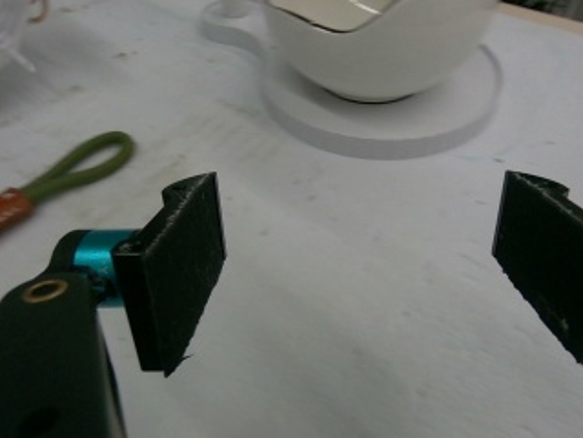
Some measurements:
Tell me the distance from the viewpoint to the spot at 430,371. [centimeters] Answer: It's roughly 15.1 centimeters from the lens.
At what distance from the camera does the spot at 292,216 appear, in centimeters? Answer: About 20.9 centimeters from the camera.
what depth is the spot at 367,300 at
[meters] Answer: Roughly 0.174 meters.
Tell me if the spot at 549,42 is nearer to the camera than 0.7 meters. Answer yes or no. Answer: yes
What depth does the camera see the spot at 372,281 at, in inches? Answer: Approximately 7.1 inches.
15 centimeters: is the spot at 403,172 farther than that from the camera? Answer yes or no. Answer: yes
